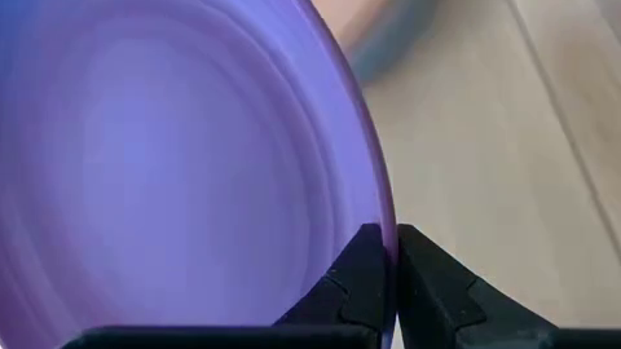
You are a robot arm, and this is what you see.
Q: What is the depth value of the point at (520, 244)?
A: 180 mm, roughly.
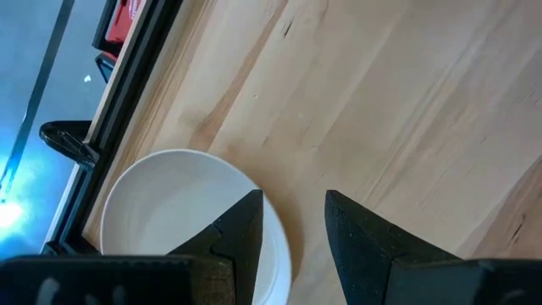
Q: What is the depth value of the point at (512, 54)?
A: 192 mm, roughly.
